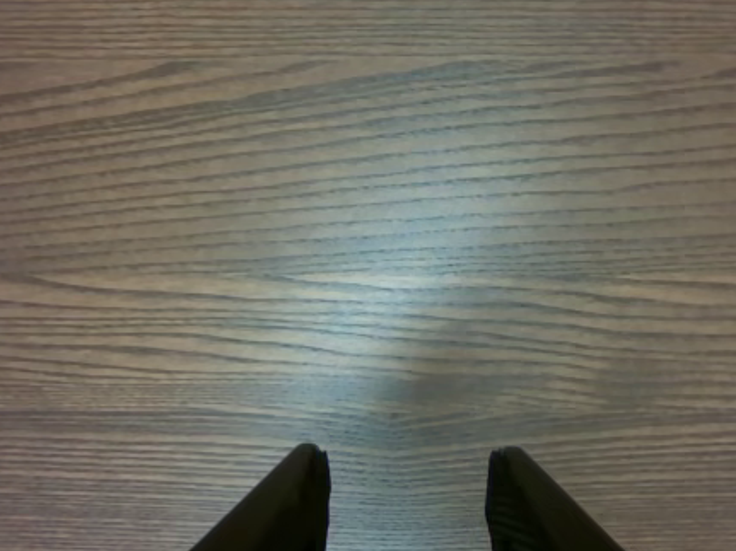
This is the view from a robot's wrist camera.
measured depth of the point at <391, 550>: 288 millimeters.
the point at <29, 531> observed depth: 304 millimeters.
sensor-to-point at <511, 159> distance: 296 millimeters.
the point at <106, 469> depth (from camera): 303 millimeters.
the point at <275, 321> camera range: 301 millimeters.
camera range to the point at <272, 38>: 311 millimeters.
